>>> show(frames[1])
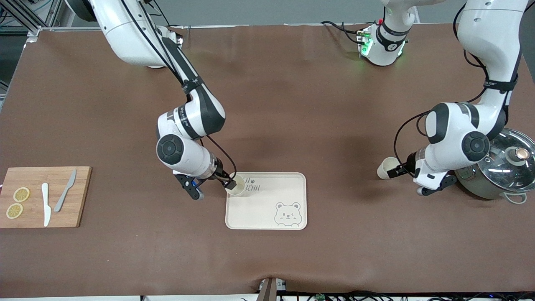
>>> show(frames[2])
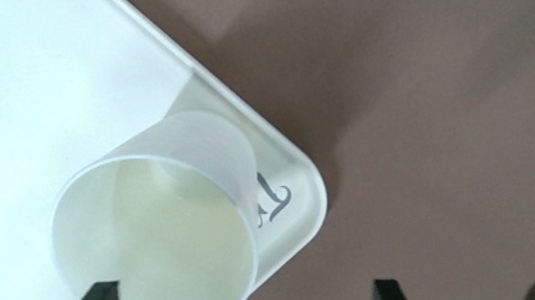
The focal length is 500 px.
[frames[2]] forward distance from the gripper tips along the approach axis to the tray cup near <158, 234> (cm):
6.1
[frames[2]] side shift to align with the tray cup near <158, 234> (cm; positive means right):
-4.3
